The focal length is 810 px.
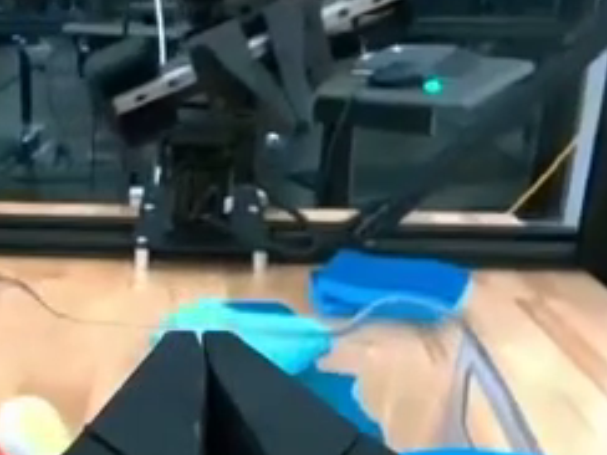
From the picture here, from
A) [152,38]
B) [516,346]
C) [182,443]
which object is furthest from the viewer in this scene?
[516,346]

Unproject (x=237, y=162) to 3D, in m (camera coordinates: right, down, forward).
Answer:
(-0.062, -0.058, 0.730)

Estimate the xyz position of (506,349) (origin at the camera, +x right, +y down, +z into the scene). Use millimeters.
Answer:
(138, 87, 615)

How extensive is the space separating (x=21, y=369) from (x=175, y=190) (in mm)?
265

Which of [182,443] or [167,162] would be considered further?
[167,162]

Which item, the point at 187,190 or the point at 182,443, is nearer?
the point at 182,443

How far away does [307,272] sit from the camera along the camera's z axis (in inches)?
28.92

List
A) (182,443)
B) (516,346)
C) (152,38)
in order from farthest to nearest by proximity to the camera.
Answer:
(516,346), (152,38), (182,443)

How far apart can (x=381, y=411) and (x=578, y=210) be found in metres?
0.376

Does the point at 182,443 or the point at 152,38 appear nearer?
the point at 182,443

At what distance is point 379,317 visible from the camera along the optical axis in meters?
0.644

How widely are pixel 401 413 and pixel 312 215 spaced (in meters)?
0.395

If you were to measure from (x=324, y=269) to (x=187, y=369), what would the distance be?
571mm

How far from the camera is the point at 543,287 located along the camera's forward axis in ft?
2.460

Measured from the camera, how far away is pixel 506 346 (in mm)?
620

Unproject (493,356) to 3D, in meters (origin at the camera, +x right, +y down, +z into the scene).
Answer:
(0.128, 0.091, 0.603)

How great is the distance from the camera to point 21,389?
484 mm

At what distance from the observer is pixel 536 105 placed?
0.751 meters

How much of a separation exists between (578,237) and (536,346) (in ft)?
0.680

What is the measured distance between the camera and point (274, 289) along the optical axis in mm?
687

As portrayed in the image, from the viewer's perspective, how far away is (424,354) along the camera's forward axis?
0.595 meters

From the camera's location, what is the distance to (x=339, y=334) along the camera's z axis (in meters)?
0.610

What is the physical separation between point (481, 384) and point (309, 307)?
0.154 m
